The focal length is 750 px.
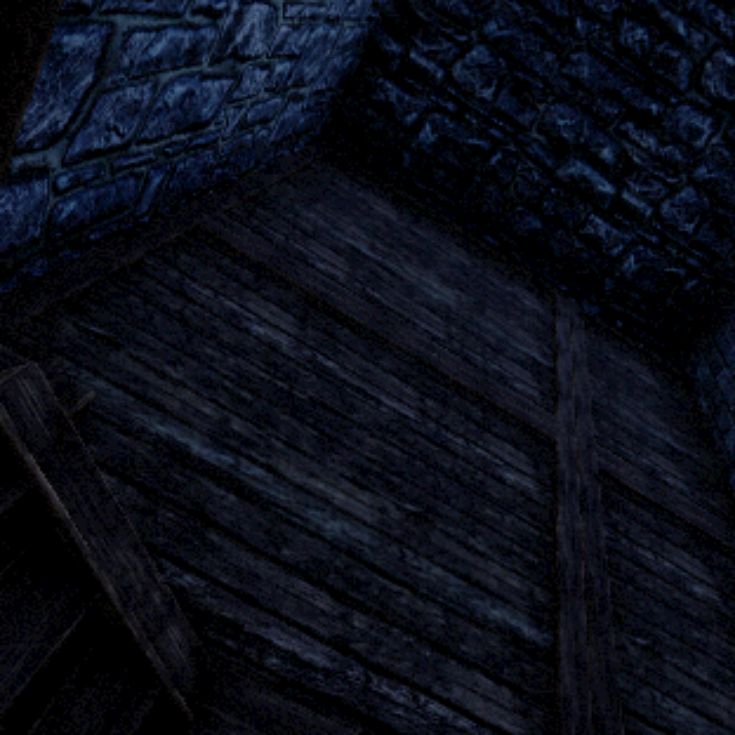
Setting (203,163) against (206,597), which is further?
(203,163)

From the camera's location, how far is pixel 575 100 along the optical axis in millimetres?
7390

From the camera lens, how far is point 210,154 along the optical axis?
5.14m

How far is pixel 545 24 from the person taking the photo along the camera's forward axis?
7.14 meters

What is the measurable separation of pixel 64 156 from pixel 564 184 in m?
5.53

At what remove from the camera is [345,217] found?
6316mm

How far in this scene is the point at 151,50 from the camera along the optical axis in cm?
355

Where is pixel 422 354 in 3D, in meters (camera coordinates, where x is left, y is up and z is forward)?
(-0.38, 0.09, 4.93)

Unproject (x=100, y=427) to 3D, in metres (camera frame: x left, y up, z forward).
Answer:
(1.00, -0.23, 3.13)

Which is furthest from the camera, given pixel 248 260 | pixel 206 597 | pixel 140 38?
pixel 248 260

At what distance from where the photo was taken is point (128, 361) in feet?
11.6

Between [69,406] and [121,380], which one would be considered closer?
[69,406]

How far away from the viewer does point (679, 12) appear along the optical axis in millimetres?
6959

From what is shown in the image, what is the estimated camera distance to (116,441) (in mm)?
3111

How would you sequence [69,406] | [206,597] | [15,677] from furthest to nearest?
[206,597] > [69,406] > [15,677]

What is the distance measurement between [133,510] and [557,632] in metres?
1.89

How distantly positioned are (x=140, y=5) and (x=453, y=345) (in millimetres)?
2941

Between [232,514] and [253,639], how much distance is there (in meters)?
0.56

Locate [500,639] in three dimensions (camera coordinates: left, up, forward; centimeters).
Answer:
(-58, -116, 320)

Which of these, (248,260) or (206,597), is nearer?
(206,597)

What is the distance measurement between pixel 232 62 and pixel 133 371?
207 centimetres

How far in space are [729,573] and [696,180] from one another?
4402mm

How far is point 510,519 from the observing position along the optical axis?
3951 millimetres
